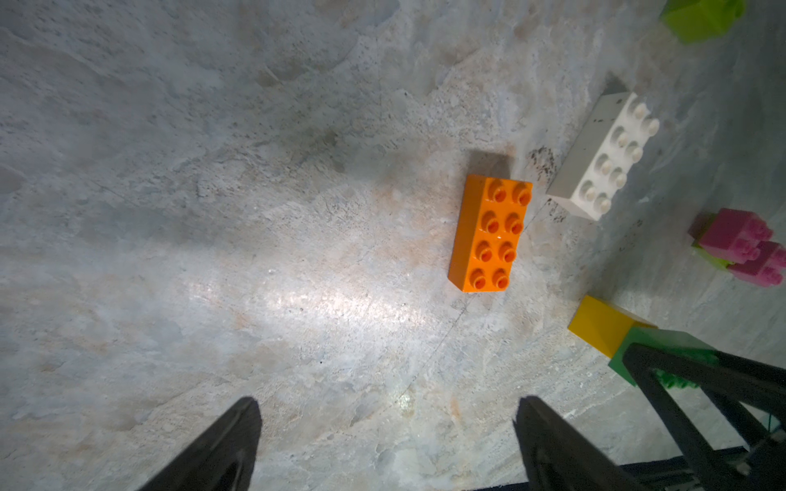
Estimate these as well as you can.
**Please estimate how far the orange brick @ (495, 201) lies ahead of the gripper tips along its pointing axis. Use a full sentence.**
Projected onto the approach axis, the distance from the fingertips to the orange brick @ (495, 201) comes to 3.2 in.

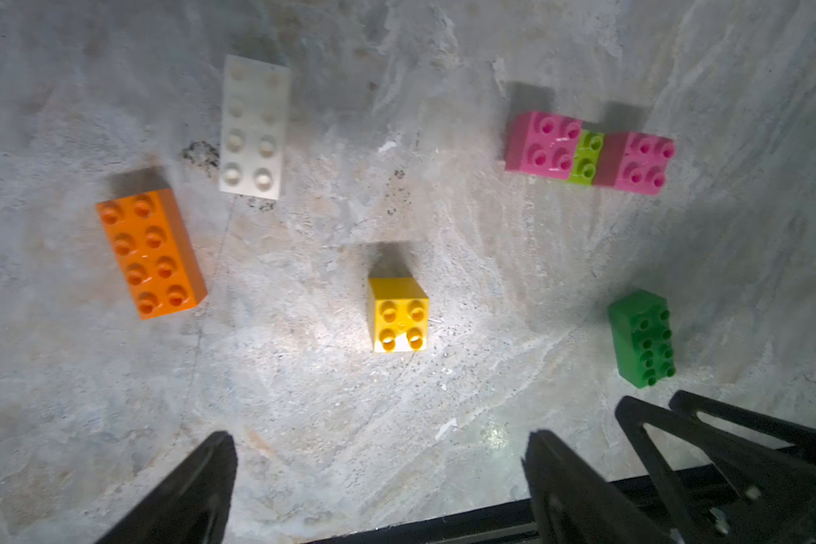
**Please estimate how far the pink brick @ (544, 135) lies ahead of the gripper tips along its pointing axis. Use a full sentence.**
Projected onto the approach axis, the distance from the fingertips to the pink brick @ (544, 135) comes to 5.3 in.

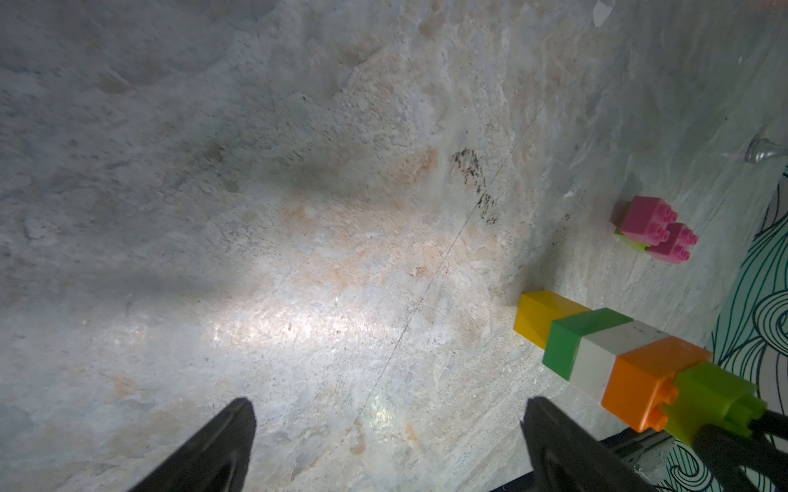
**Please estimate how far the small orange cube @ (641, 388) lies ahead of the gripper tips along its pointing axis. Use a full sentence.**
Projected onto the approach axis, the distance from the fingertips to the small orange cube @ (641, 388) comes to 1.5 in.

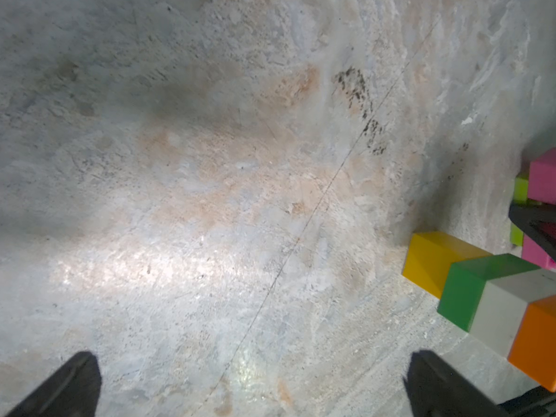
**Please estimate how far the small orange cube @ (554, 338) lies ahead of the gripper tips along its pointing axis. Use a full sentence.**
Projected onto the approach axis, the distance from the fingertips to the small orange cube @ (554, 338) comes to 1.5 in.

